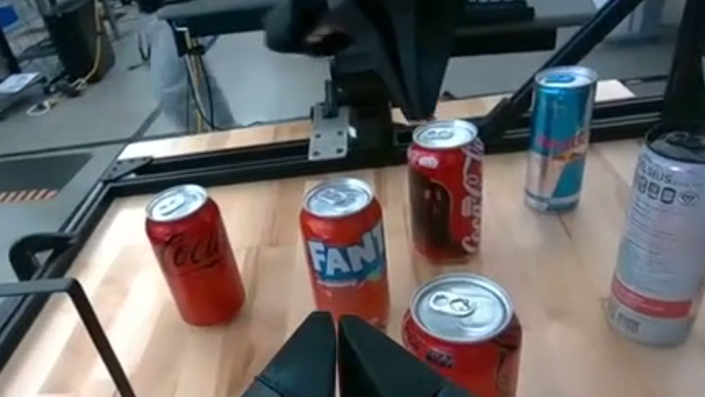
Prompt: If the arms must not cross, with one working from the image's left and the other from its right, which object goes to the right arm, the red cola can @ (186, 222) or the red Coke can @ (443, 156)?
Response: The red Coke can

Prompt: If the camera image is displayed rotated a half-turn, which side, left or right, would the red cola can @ (186, 222) be on relative to the red Coke can @ (443, 156)?
Response: Right

